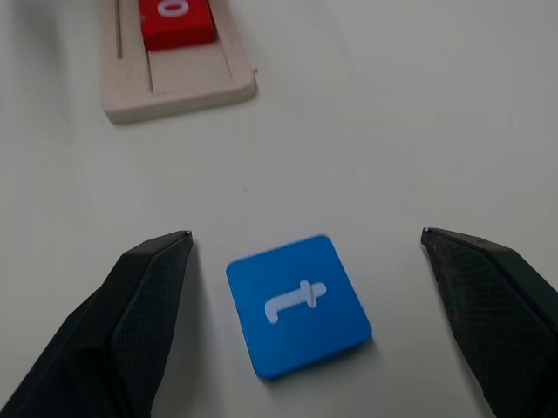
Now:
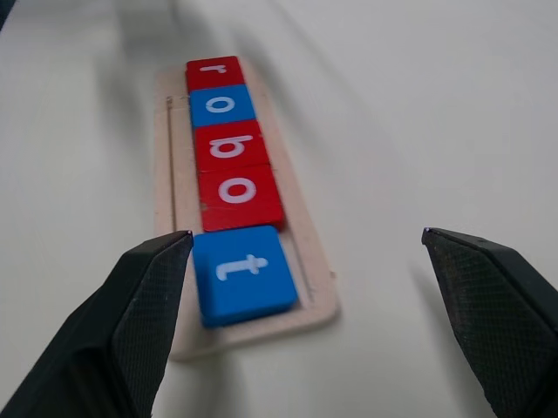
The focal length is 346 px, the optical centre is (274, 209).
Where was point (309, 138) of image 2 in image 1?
out of view
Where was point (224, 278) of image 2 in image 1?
moved
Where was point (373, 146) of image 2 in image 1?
out of view
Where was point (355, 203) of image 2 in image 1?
[279, 30]
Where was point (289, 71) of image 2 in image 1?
out of view
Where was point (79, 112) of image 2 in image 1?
out of view
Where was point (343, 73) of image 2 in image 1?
out of view
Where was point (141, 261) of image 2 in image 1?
on the gripper
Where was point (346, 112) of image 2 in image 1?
out of view
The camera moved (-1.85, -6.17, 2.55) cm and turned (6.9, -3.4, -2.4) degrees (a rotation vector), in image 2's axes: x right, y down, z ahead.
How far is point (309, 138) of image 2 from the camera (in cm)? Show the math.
Match in image 1: out of view, so can't triangulate
Depth ≈ 16.9 cm
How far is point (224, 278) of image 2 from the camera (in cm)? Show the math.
Match in image 1: it moved, so can't triangulate
Depth ≈ 10.8 cm
